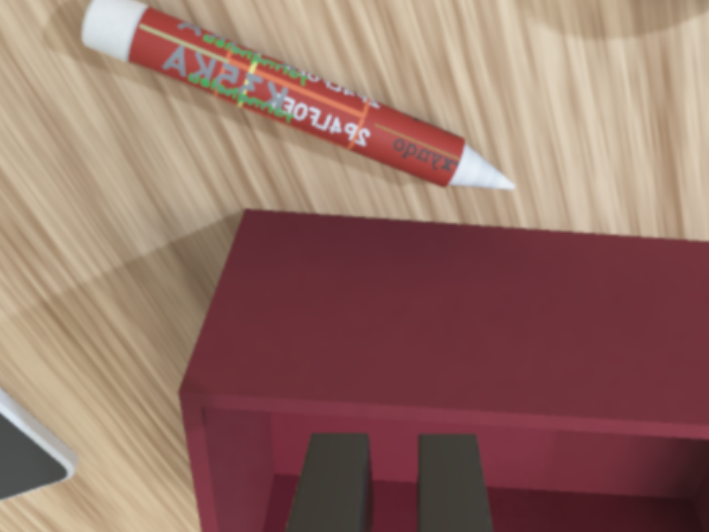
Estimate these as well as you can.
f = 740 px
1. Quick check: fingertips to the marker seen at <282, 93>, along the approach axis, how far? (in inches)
4.3 in
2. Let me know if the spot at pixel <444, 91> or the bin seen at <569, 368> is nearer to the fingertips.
the bin seen at <569, 368>
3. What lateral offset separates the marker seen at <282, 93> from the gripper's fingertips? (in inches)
left 1.4 in
